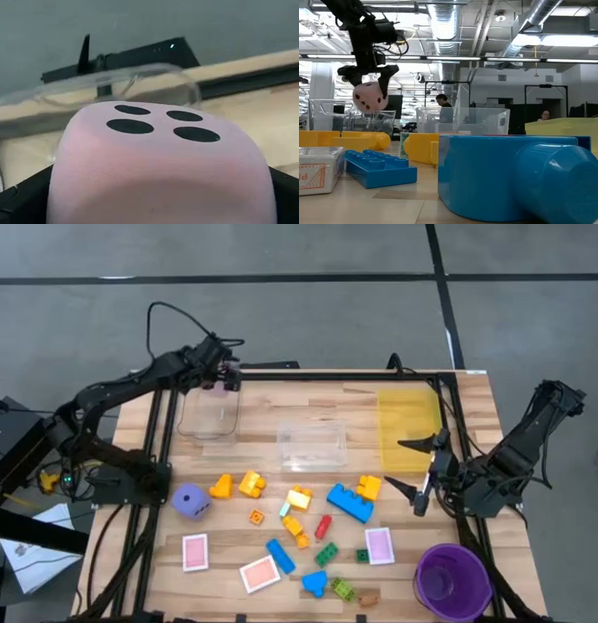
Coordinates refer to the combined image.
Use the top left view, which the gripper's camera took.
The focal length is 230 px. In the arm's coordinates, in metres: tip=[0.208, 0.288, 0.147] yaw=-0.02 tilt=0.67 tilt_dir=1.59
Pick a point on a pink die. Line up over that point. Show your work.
Pink die: at (160, 184)
Going straight down, the gripper lands at: (157, 168)
Offset right in the picture ≈ -0.003 m
Offset up in the picture ≈ -0.011 m
Picture right, in the arm's axes = (cos(yaw), sin(yaw)) = (cos(-0.02), sin(-0.02)) = (1.000, -0.020)
Picture up, in the arm's axes = (-sin(yaw), cos(yaw)) = (0.020, 1.000)
Move = offset right × picture right + offset up × picture up = -0.003 × (1.000, -0.020) + (-0.011) × (0.020, 1.000) = (-0.003, -0.011) m
Goal = tip + move = (0.208, 0.288) + (-0.003, -0.011) = (0.205, 0.277) m
Distance to move = √((-0.003)² + (-0.011)²) = 0.011 m
Lined up before the move (within 0.02 m)? 0.011 < 0.02, so yes
